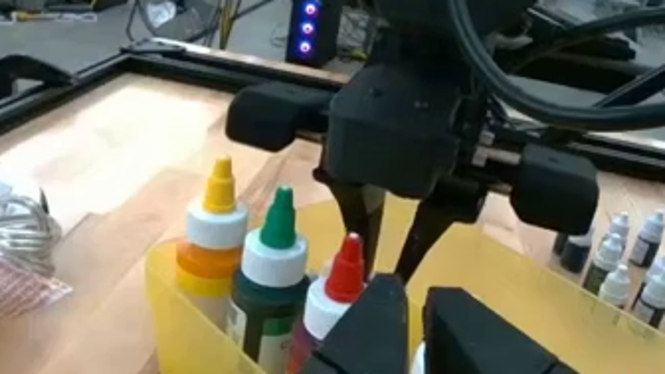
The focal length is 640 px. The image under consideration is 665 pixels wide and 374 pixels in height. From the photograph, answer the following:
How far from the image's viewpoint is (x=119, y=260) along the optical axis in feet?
1.496

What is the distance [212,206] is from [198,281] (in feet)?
0.130

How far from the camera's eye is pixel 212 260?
0.306 m

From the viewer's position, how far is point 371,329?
0.081m

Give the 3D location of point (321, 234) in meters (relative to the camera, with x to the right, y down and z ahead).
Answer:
(-0.006, 0.029, 0.385)

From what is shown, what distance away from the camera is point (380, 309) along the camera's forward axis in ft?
0.290

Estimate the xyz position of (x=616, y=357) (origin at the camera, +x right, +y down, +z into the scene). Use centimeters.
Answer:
(14.8, 8.9, 32.4)

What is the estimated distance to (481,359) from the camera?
0.242ft

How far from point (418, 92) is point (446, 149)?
1.08 inches

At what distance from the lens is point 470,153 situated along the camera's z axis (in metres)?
0.284

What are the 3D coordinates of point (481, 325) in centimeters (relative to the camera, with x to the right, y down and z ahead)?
(2.0, 1.8, 8.3)

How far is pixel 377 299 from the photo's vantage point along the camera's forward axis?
9.2 cm

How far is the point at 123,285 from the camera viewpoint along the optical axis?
1.414ft

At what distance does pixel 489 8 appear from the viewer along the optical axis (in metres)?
0.226
